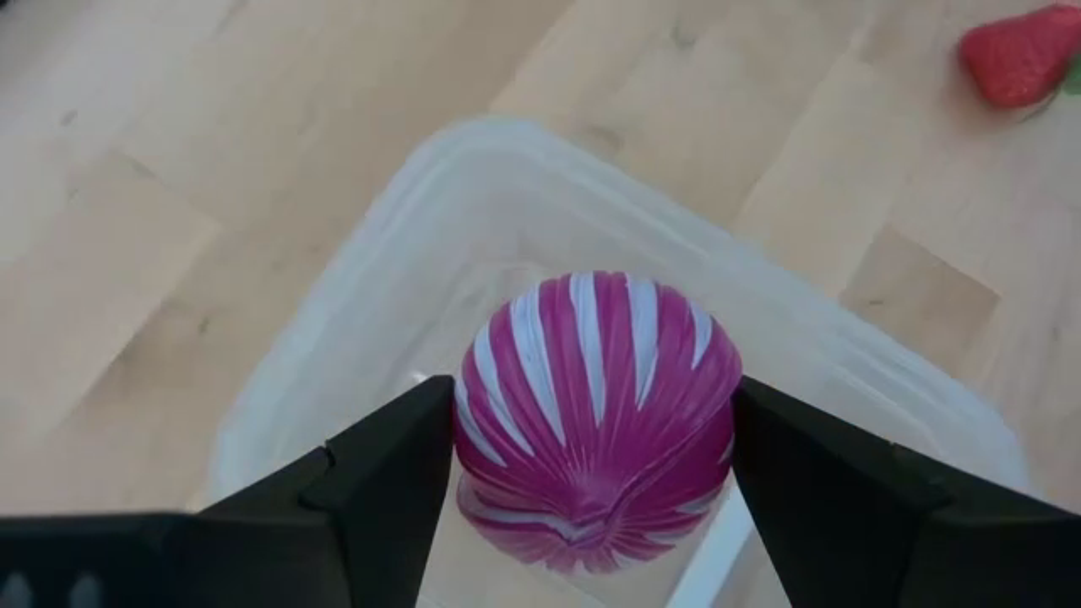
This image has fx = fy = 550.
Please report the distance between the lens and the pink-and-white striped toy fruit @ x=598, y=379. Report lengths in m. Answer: Approximately 0.089 metres
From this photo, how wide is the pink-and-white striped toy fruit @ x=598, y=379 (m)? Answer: Approximately 0.049 metres
